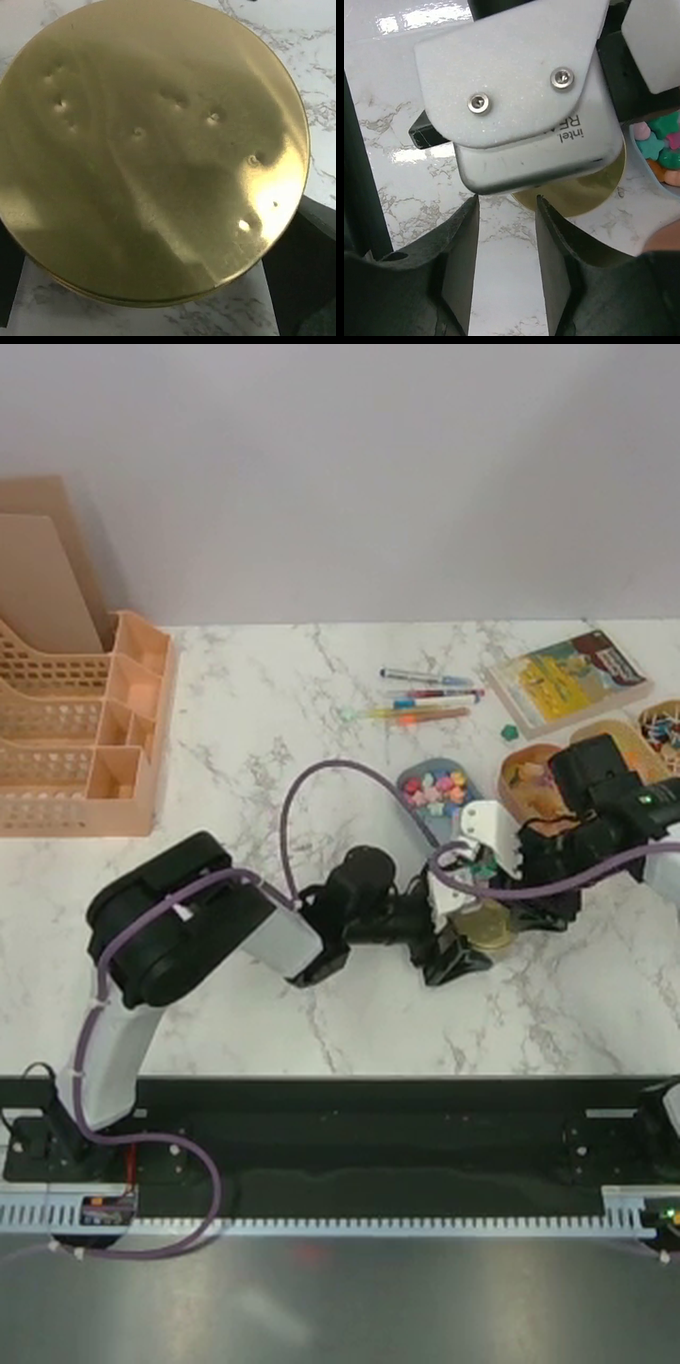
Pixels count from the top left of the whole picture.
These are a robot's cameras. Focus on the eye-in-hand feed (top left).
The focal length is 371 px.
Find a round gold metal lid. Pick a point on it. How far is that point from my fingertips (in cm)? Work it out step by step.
Where the fingertips would meet: pixel (142, 183), depth: about 14.9 cm
Round gold metal lid: pixel (146, 149), depth: about 8.8 cm
Ahead = object depth - fingertip depth = 8.8 - 14.9 = -6.1 cm
Right of the fingertips: about 0.2 cm
Down from the fingertips: about -1.6 cm
Total distance = sqrt(ahead^2 + right^2 + down^2) = sqrt((-6.1)^2 + 0.2^2 + (-1.6)^2) = 6.3 cm
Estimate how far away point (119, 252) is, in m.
0.080
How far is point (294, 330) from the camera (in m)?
0.106
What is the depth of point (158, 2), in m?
0.103
